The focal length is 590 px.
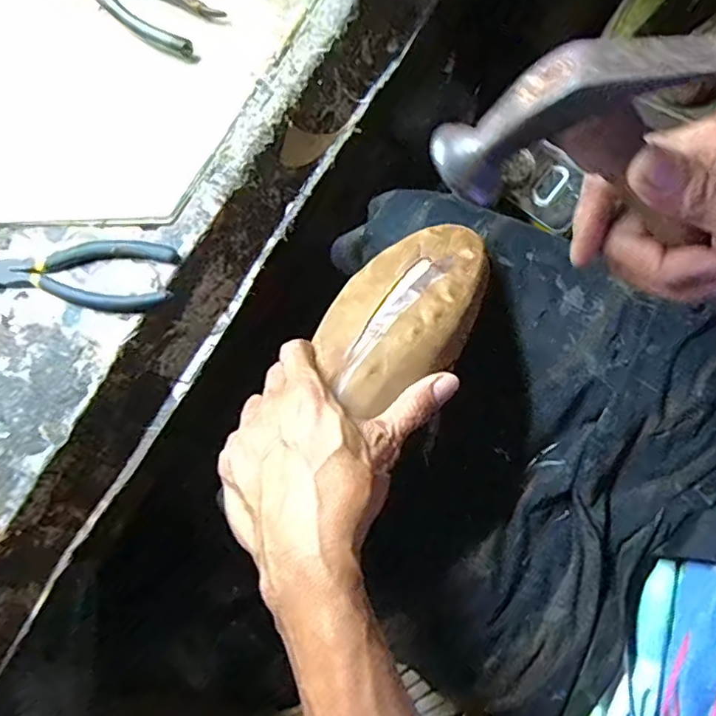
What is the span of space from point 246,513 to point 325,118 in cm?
32.5

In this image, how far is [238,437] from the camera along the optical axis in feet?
1.231

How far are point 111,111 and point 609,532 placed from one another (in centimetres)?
50.0

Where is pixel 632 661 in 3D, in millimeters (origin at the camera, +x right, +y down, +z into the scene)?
(186, 205, 394)

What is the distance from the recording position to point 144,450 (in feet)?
1.550

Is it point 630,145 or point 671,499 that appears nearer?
point 630,145

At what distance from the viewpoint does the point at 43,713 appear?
0.659 metres

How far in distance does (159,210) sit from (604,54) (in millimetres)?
337

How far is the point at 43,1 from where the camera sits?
0.486 metres

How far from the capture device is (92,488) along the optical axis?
46.7 cm

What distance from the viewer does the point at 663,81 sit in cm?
19.7

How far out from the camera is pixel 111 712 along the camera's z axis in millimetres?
725

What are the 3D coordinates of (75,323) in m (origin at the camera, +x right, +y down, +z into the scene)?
(-0.200, -0.025, 0.436)

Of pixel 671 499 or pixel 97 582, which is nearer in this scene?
pixel 671 499

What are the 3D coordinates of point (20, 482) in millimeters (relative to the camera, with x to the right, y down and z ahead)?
(-228, 84, 422)

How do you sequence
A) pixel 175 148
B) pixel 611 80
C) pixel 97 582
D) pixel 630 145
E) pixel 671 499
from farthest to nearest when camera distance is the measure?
1. pixel 97 582
2. pixel 175 148
3. pixel 671 499
4. pixel 630 145
5. pixel 611 80

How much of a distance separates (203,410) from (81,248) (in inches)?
14.64

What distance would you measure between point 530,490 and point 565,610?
84 millimetres

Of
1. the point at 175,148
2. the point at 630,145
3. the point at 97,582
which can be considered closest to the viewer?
the point at 630,145

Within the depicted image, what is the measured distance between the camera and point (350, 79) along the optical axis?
48.9 cm

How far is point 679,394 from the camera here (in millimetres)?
405

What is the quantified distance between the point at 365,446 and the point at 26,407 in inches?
9.77
